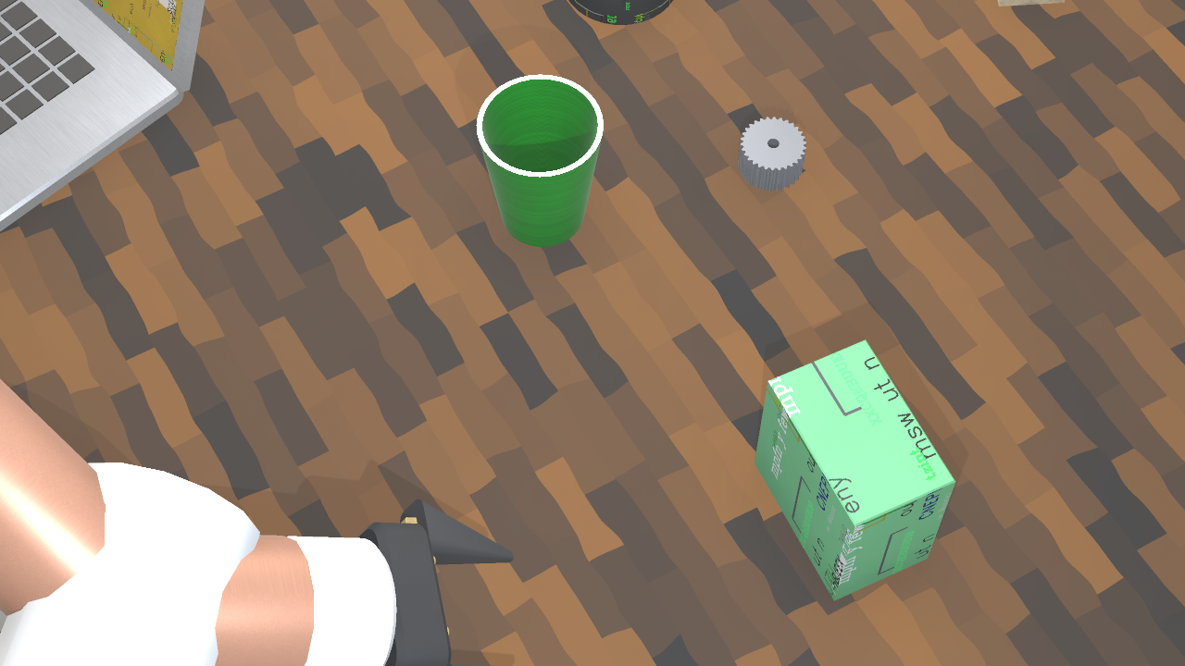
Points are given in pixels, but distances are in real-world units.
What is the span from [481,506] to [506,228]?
17.6cm

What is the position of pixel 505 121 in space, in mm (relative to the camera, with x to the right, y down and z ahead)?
(-48, -118, 1092)

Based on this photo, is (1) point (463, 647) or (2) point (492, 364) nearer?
(1) point (463, 647)

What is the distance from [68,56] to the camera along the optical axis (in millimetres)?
1175

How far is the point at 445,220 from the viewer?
1.130 meters

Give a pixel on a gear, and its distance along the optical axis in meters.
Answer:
(771, 154), 1.129 meters

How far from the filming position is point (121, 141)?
1.153 metres

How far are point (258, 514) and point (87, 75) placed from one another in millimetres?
310

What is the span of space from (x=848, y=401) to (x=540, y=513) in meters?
0.180

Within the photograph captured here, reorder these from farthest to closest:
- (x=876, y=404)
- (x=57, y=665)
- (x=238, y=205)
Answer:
(x=238, y=205) > (x=876, y=404) > (x=57, y=665)

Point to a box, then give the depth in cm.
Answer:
(851, 469), 94.7 cm

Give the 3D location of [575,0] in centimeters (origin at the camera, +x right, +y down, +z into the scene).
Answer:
(-1.0, -20.4, 119.7)

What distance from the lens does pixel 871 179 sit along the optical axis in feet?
3.760

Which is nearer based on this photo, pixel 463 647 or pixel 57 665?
pixel 57 665

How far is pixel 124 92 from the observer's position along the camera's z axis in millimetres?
1162

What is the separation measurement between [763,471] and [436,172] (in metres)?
0.270

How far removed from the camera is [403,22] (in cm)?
120.5

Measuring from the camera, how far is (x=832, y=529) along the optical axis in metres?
0.966

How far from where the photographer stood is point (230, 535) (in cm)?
80.1
